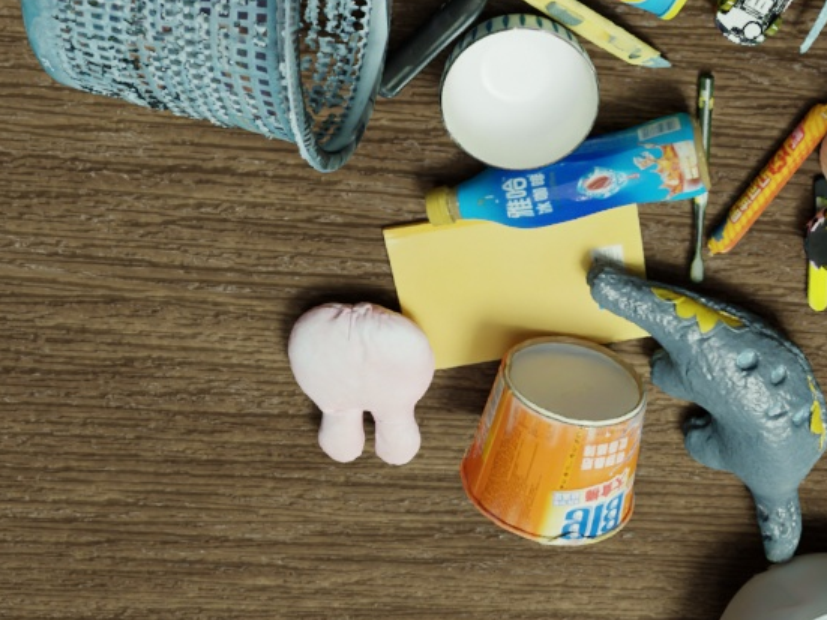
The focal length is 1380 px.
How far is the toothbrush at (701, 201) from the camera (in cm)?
110.1
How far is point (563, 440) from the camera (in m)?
1.072
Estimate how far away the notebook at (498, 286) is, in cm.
113.8
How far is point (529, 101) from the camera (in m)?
0.985
